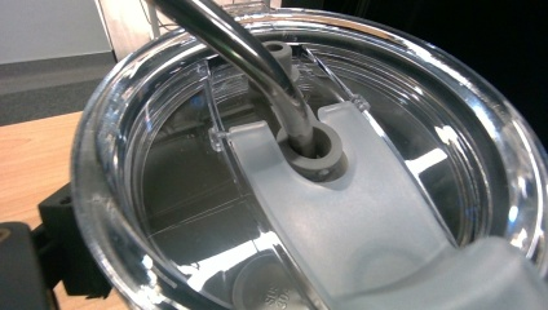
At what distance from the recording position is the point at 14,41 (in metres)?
1.373

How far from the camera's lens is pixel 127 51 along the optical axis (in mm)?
1685

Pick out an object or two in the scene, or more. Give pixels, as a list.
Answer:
- bent metal straw (259, 58)

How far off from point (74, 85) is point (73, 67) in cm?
17.7

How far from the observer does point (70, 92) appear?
139.4 centimetres

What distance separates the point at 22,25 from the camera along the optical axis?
1.341m

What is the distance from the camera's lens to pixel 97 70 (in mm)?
1545

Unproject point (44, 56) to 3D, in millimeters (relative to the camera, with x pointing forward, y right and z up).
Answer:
(1463, -1207, 521)

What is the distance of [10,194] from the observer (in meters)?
0.301

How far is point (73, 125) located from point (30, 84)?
1.433 metres

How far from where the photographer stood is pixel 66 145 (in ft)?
1.167

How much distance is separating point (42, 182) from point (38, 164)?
1.24 inches

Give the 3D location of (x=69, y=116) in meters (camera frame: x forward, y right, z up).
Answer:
(0.391, -0.288, 0.054)

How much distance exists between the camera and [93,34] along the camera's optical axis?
149.7 centimetres
